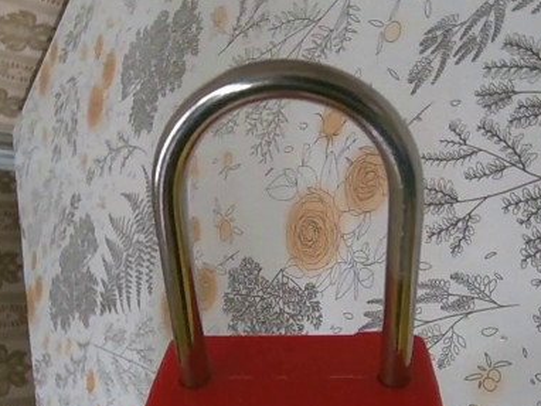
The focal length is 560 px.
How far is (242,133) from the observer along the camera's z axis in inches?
12.88

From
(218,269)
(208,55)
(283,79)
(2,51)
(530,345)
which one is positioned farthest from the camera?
(2,51)

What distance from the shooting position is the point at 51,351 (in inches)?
23.21

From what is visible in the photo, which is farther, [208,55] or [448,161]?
[208,55]

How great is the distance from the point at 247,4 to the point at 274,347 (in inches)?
11.23

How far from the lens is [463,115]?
0.688 ft

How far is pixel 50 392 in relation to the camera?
587 mm

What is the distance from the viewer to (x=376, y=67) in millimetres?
248

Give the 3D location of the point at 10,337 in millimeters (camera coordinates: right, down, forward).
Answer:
(-344, 178, 728)

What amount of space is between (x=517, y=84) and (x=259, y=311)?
0.175 meters

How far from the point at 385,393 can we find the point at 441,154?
6.20 inches

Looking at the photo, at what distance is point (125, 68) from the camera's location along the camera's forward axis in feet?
1.555

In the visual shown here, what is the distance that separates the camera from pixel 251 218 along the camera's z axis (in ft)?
1.031

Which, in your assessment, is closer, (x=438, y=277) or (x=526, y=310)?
(x=526, y=310)

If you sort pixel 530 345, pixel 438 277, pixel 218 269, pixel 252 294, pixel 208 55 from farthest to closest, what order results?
1. pixel 208 55
2. pixel 218 269
3. pixel 252 294
4. pixel 438 277
5. pixel 530 345

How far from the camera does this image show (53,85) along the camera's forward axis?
636 mm

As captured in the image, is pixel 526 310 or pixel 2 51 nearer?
pixel 526 310

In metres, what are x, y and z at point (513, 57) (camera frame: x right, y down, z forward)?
(0.086, -0.051, 0.196)

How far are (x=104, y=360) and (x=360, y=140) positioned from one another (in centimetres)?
33.2

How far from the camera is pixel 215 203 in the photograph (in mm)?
345

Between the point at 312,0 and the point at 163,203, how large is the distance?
0.793 ft

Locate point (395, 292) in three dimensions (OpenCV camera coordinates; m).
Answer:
(0.016, 0.012, 0.071)

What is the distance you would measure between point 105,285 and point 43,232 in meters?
0.198
